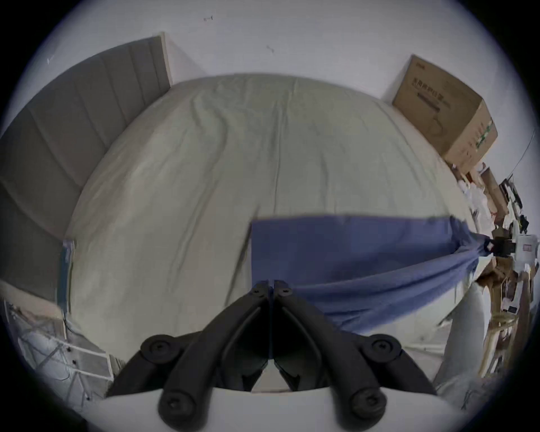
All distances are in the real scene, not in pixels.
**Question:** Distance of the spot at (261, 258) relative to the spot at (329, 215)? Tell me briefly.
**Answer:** Approximately 4.8 in.

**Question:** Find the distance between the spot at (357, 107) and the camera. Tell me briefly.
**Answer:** The spot at (357, 107) sits about 20.3 in away.

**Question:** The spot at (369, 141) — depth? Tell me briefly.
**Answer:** I'd say 14.6 in.

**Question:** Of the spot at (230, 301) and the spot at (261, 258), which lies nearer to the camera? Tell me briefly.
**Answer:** I'd say the spot at (230, 301).

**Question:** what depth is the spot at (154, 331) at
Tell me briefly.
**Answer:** Looks like 5.3 in.

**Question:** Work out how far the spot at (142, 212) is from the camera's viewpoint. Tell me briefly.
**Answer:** Roughly 8.5 in from the viewpoint.

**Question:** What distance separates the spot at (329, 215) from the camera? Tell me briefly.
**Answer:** Looks like 9.4 in.

